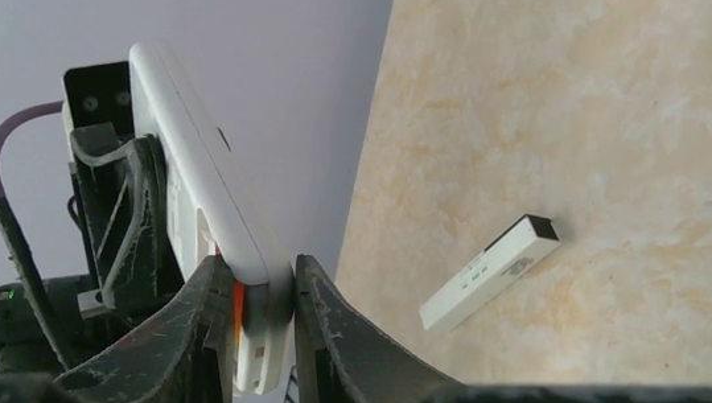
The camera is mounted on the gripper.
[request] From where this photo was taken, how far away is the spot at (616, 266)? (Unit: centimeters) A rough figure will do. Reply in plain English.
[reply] The spot at (616, 266) lies at roughly 43 cm from the camera.
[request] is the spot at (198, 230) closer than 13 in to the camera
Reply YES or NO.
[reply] YES
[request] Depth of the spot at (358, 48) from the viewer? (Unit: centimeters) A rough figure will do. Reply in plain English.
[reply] In this image, the depth of the spot at (358, 48) is roughly 82 cm.
